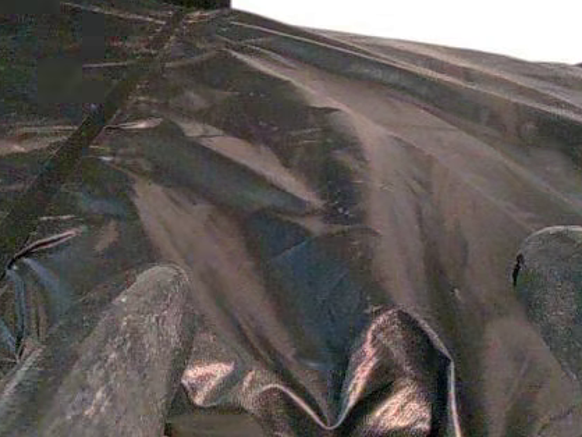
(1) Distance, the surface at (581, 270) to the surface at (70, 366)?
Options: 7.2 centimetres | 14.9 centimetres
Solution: 7.2 centimetres
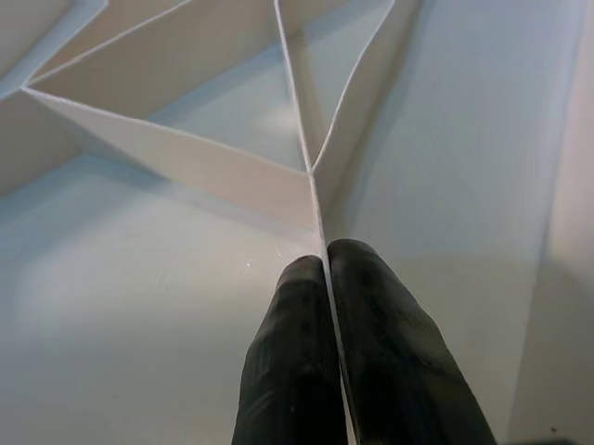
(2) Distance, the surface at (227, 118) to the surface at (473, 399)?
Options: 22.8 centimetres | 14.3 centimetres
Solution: 14.3 centimetres
